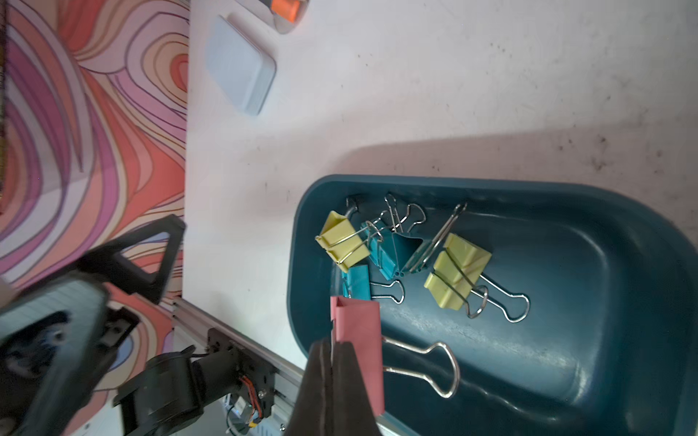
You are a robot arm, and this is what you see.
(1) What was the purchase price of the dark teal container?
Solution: The photo cannot show its price.
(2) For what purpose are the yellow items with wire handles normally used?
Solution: They are normally used to hold sheets of paper together.
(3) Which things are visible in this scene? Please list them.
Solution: Binder clips, a teal tray, a pale surface, a swirl-patterned fabric, a small white block and black robotic parts.
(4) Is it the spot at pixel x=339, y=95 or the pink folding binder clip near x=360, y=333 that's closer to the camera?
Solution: pink folding binder clip near x=360, y=333
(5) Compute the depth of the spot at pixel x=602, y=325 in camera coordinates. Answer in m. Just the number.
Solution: 0.154
